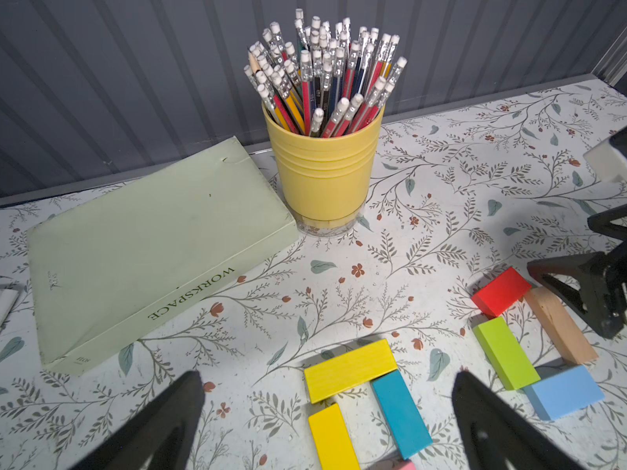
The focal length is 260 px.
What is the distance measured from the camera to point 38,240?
1.053 ft

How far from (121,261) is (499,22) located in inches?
25.24

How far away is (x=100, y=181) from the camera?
1.452 ft

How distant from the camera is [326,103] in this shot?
0.22 metres

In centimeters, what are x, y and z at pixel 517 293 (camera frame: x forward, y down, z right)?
(28.4, 6.2, 22.9)

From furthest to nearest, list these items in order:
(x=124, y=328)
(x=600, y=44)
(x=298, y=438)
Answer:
(x=600, y=44) > (x=124, y=328) > (x=298, y=438)

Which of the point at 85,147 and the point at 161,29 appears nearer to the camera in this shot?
the point at 161,29

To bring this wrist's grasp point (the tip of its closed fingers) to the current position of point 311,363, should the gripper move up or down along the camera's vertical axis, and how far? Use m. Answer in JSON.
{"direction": "down", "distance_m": 0.076}

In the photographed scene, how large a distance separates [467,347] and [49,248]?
477 millimetres

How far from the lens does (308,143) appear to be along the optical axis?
22.1cm

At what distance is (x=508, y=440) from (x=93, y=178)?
600mm

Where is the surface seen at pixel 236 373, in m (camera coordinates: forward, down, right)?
(0.277, 0.134, -0.079)

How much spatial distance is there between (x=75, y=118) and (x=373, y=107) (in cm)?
42.5

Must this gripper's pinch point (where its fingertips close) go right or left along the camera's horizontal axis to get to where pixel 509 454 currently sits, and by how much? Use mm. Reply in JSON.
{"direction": "right", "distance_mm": 45}

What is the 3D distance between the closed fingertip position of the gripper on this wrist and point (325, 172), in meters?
0.18

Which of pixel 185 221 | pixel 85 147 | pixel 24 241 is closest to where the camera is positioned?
pixel 185 221

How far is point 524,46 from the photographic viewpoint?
462mm

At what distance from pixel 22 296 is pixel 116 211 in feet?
0.47

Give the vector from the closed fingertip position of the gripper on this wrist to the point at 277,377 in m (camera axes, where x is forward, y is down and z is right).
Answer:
(0.177, 0.087, -0.041)

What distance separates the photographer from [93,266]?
302 millimetres

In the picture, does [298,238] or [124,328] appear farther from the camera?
[298,238]

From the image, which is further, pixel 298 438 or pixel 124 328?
pixel 124 328

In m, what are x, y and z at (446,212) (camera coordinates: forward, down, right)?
(0.362, -0.029, 0.189)

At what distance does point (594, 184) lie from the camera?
371 millimetres

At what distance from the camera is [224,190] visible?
34.9 centimetres

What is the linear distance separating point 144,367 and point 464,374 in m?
0.32

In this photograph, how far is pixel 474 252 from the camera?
329 millimetres
